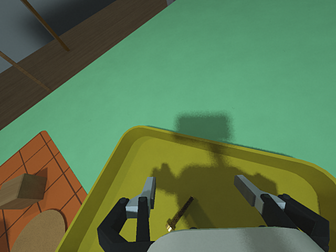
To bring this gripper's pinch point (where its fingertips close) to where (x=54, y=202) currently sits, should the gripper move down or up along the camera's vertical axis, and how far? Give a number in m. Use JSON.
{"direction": "down", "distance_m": 0.068}

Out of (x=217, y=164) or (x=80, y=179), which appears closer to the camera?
(x=217, y=164)

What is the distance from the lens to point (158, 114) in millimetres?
256

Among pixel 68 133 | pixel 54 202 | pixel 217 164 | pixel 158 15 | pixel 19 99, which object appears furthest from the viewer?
pixel 19 99

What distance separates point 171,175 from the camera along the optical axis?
0.19 m

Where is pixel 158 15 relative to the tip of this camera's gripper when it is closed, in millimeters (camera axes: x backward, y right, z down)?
(-398, -68, -503)

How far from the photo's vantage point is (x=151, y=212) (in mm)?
168

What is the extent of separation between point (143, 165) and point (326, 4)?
53.2 centimetres

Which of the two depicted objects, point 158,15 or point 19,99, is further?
point 19,99

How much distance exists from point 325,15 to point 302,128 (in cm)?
30.4

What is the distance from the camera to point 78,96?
0.36 metres

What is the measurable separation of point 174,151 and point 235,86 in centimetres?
16.7

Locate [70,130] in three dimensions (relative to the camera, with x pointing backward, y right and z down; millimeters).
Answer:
(-300, -224, 9)

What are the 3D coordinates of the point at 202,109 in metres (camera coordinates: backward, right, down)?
(-0.236, 0.062, -0.030)

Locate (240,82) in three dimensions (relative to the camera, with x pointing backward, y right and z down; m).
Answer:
(-0.245, 0.135, -0.080)

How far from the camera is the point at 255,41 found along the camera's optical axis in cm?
29.6

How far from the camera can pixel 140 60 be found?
0.38m

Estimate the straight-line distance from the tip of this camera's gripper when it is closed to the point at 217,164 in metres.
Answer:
0.06

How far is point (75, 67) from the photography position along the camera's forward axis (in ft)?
6.59

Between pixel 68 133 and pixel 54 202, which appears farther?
pixel 68 133

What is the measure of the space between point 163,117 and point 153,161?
84 mm

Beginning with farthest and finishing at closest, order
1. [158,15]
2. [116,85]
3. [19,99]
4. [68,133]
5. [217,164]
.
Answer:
[19,99] → [158,15] → [116,85] → [68,133] → [217,164]

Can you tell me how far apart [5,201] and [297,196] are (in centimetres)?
38.1

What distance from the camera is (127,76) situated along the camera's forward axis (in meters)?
0.35

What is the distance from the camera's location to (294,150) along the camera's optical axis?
16.7 centimetres

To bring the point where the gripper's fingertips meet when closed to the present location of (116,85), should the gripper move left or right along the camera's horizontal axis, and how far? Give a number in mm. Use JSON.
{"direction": "left", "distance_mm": 164}

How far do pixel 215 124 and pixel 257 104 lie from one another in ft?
0.25
